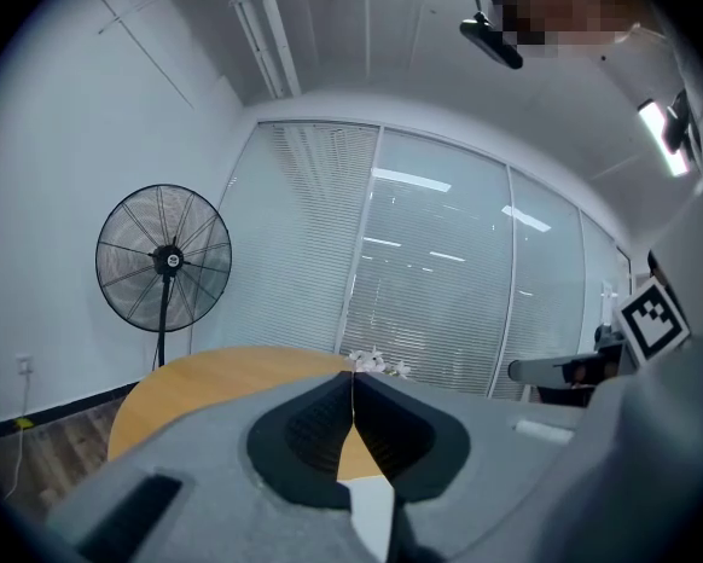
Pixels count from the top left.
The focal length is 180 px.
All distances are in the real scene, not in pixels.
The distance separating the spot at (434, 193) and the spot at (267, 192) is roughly one hundred sixteen centimetres.
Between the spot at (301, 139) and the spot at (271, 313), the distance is one hundred thirty-two centimetres.
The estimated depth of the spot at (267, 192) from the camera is one hundred fifteen centimetres.
